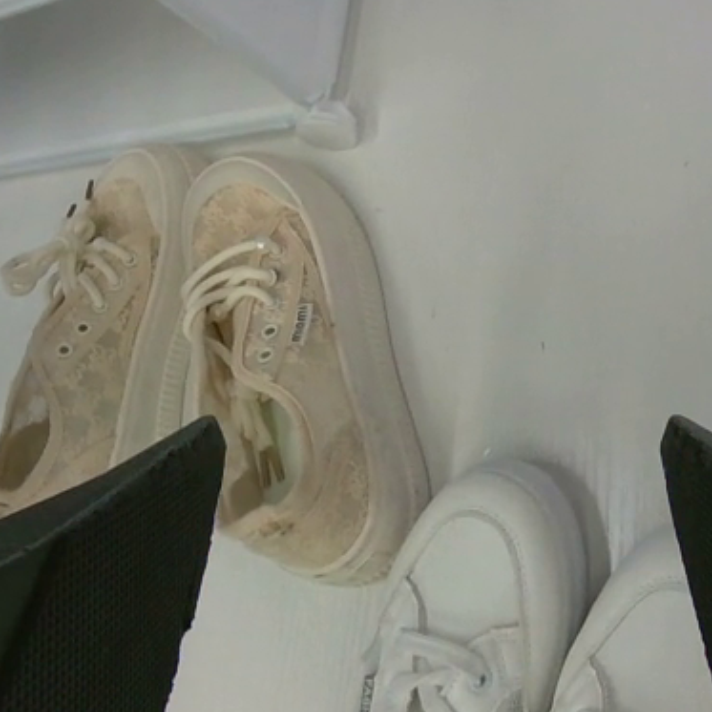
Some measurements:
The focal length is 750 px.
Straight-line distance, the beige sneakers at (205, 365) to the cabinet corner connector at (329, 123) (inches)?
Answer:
6.3 in
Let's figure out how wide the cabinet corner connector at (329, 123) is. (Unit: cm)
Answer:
3.5 cm
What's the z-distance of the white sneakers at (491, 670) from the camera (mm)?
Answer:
279 mm
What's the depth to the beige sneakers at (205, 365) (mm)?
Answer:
348 mm
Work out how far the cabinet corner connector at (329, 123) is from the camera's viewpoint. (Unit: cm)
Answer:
42.4 cm
